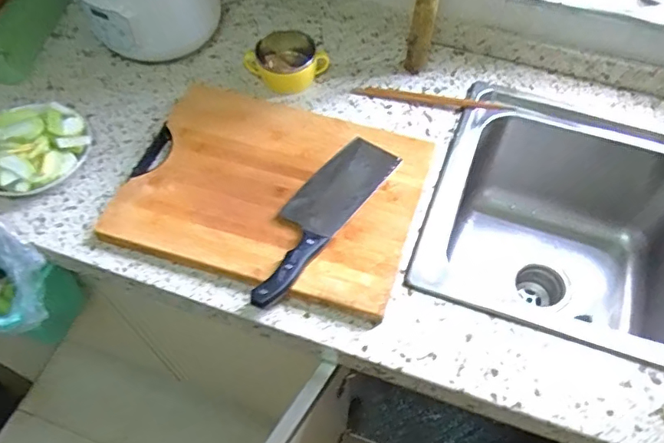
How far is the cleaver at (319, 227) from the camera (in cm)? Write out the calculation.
Opposite edges: (385, 150), (250, 304)
Actual span: about 26.9 cm
Span in pixels = sqrt((385 - 250)^2 + (304 - 150)^2) = 205 px
Focal length: about 520 px
Depth = focal length * actual span / span in pixels = 520 * 26.9 / 205 = 68.2 cm
